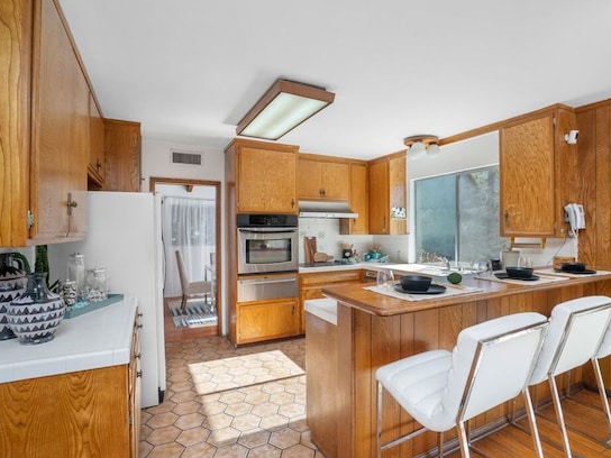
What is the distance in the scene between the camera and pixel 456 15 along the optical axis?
1.53 m

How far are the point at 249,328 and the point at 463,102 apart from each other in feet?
10.4

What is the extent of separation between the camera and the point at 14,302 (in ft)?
4.44

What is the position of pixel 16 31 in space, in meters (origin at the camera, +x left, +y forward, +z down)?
(0.96, 1.17, -0.66)

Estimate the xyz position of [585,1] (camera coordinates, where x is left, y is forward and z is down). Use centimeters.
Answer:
(-126, 140, -102)

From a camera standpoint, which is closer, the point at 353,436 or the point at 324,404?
the point at 353,436

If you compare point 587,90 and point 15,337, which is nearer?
point 15,337

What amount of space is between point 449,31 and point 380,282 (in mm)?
1365

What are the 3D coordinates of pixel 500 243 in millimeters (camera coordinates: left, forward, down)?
(-2136, 3448, 155)

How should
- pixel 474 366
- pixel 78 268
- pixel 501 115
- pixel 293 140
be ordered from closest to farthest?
pixel 474 366 < pixel 78 268 < pixel 501 115 < pixel 293 140

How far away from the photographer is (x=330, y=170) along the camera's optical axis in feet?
15.0

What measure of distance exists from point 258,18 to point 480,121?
2331 mm

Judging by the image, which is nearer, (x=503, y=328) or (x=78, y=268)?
(x=503, y=328)

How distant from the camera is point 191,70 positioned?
7.10ft

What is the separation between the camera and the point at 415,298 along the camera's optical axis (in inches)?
58.7

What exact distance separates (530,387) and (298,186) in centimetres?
311

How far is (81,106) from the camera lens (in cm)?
206

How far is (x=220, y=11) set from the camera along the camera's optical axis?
159cm

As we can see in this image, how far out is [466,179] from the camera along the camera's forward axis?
12.6 ft

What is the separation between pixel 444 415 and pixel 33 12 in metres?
2.12

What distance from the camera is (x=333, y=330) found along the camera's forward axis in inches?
71.5

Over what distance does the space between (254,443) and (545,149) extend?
314 centimetres

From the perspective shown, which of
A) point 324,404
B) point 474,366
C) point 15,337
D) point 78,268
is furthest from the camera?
point 78,268
